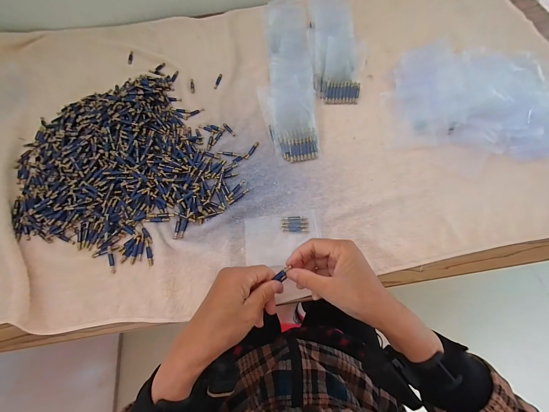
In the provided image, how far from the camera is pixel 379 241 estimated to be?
340 mm

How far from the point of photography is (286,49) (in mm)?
469

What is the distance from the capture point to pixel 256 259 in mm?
329

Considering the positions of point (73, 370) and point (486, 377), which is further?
point (73, 370)

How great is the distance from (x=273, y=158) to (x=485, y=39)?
531mm

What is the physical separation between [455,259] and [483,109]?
0.877 ft

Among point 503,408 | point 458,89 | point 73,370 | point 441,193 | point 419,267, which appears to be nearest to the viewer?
point 503,408

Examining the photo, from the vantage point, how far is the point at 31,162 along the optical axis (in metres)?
0.428

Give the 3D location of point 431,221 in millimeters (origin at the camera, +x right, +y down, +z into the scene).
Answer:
(236, 23, 350)

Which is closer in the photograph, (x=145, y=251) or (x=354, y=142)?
(x=145, y=251)

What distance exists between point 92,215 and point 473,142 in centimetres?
62.3

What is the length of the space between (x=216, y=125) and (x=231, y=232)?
0.704 feet

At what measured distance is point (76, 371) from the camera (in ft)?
2.629

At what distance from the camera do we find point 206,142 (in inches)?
16.85

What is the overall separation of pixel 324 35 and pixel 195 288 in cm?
48.6

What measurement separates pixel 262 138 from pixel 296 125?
66mm

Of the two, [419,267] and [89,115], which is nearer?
[419,267]

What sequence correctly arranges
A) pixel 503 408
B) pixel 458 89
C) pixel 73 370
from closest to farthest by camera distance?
1. pixel 503 408
2. pixel 458 89
3. pixel 73 370

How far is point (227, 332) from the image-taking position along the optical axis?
0.226 meters

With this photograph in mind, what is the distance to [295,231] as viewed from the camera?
13.76 inches

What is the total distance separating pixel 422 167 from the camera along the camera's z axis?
383mm

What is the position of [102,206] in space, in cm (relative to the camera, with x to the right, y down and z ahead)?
(-27.7, 0.0, 37.6)

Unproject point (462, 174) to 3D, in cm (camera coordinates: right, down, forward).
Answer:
(29.5, -4.9, 36.5)
